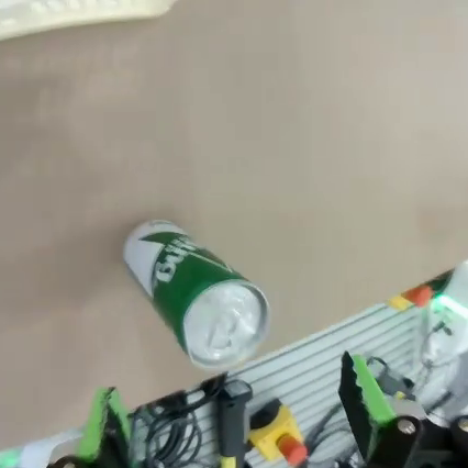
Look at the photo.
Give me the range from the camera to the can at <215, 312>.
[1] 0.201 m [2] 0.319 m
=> 1
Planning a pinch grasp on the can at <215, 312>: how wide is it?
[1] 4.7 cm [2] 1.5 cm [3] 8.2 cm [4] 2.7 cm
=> 1
